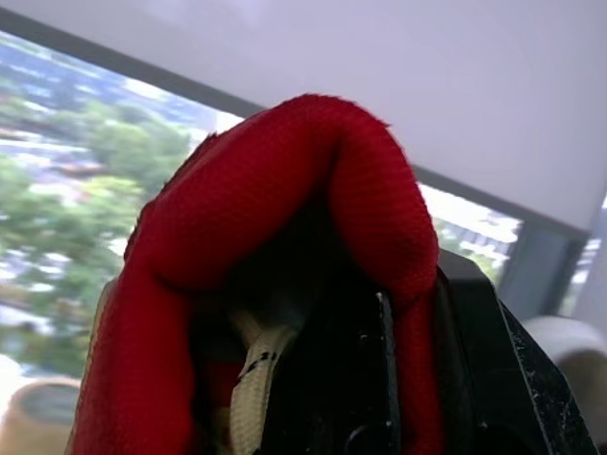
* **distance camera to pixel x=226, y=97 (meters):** 0.83
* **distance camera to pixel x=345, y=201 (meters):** 0.07
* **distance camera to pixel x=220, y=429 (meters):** 0.08
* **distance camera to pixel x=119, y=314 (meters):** 0.07
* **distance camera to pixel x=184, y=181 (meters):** 0.07
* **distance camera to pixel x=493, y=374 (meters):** 0.06
